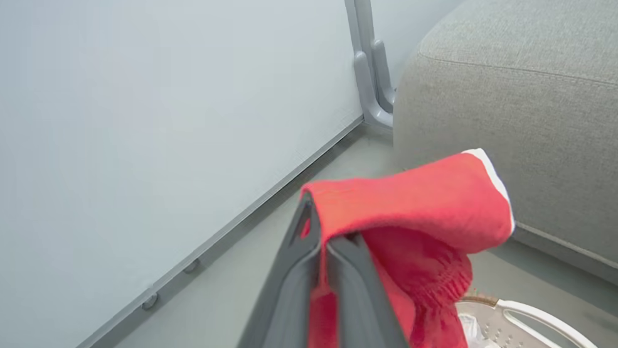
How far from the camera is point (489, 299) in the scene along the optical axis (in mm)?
331

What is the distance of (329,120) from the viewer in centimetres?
73.8

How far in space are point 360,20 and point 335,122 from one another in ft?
0.771

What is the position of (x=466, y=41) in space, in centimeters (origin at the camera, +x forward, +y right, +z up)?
(40.1, 20.9, 17.5)

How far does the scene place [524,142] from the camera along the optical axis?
0.356m

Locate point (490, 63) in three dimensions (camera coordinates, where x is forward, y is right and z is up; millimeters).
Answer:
(368, 222, 135)

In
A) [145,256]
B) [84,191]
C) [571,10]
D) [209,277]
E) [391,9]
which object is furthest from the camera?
[391,9]

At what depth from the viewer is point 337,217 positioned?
91mm

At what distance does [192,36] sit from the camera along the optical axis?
474 mm

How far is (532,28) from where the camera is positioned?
359mm

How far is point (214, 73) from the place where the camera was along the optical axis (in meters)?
0.517

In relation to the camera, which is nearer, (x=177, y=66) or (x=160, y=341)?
(x=177, y=66)

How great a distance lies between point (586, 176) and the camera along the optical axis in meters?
0.323

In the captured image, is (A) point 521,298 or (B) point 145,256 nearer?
(A) point 521,298

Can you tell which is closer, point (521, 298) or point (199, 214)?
point (521, 298)

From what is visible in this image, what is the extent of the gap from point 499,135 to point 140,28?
497 millimetres

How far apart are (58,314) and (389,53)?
0.884m

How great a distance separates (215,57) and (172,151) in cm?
17.0

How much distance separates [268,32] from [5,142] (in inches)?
16.38

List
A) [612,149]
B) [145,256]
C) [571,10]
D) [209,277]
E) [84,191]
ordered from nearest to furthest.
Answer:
[612,149]
[571,10]
[84,191]
[145,256]
[209,277]

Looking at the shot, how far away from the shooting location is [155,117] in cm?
47.9

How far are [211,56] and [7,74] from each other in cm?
26.1

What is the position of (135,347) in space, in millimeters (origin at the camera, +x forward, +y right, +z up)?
(575, -338, -337)
